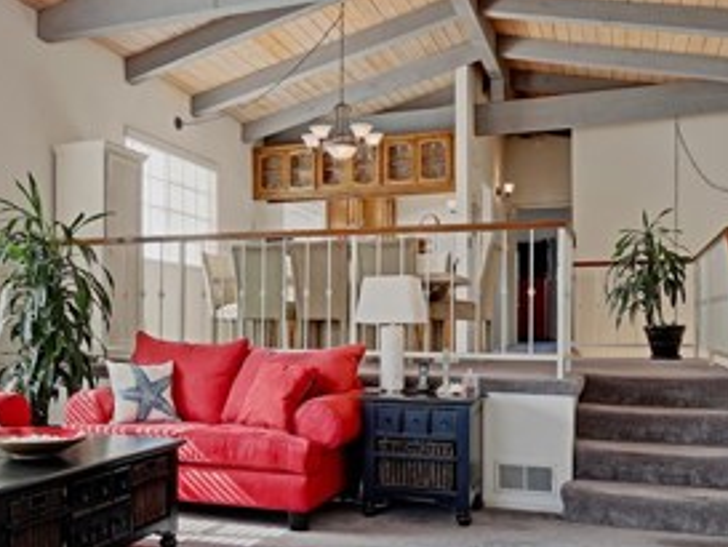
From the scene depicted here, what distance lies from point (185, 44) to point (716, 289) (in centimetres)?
482

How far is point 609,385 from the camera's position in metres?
5.59

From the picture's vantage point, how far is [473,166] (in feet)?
29.2

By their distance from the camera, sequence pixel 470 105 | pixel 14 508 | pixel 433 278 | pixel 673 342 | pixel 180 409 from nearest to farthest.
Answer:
pixel 14 508 < pixel 180 409 < pixel 433 278 < pixel 673 342 < pixel 470 105

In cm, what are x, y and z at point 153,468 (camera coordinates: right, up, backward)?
(-96, -89, -373)

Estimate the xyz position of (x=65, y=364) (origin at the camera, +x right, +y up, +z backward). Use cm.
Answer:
(-185, -56, -504)

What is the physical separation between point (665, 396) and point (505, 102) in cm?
501

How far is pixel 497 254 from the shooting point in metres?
7.86

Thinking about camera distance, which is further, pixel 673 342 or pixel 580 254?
pixel 580 254

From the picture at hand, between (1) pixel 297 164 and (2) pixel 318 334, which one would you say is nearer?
(2) pixel 318 334

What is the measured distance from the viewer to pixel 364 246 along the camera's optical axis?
20.5 feet

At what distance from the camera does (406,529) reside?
4328 millimetres

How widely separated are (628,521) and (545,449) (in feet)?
1.98

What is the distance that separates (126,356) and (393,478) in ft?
8.66

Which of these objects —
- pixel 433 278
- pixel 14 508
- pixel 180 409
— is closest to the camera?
pixel 14 508

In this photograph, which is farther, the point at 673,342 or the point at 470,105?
the point at 470,105

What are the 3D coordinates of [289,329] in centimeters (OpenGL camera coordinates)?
(-61, -45, -664)

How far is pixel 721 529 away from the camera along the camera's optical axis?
4.29 metres

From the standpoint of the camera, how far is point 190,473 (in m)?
4.43

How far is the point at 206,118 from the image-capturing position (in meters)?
8.83

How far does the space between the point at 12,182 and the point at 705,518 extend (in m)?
4.92

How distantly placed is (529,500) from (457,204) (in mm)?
4382

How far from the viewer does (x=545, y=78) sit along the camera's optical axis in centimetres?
1009
